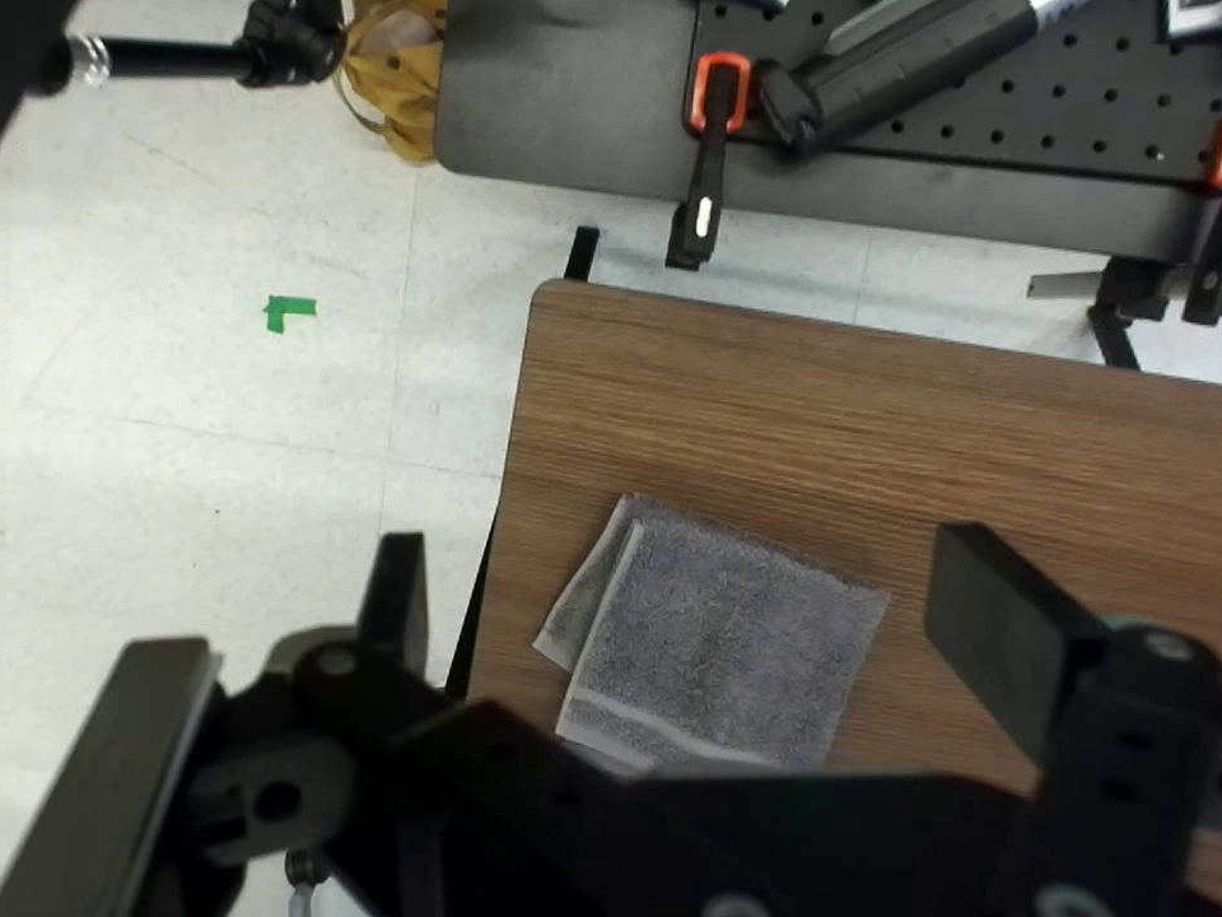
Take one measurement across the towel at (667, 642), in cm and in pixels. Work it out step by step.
True span ≈ 18.9 cm
Endpoints: (560, 599), (840, 713)
Apparent span = √((840 - 560)² + (713 - 599)²) = 302 px
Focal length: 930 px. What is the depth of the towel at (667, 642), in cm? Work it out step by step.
Distance from the camera = focal length × true span / apparent span = 930 × 18.9 / 302 = 58.2 cm
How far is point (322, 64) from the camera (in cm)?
51.2
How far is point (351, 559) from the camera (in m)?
1.51
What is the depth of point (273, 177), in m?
1.40
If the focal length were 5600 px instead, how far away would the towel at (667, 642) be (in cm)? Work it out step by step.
Distance from the camera = focal length × true span / apparent span = 5600 × 18.9 / 302 = 350.5 cm
